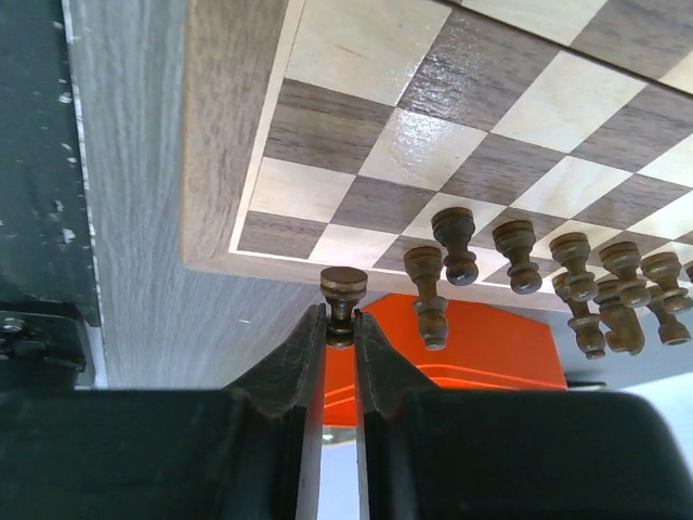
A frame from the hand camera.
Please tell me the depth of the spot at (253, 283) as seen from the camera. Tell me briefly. I'd say 261 millimetres.
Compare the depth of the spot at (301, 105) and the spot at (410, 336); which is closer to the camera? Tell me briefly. That's the spot at (301, 105).
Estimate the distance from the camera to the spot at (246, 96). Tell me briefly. It's 109 millimetres away.
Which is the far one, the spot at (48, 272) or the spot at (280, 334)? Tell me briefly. The farther one is the spot at (280, 334).
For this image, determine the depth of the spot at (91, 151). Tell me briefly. It's about 156 millimetres away.
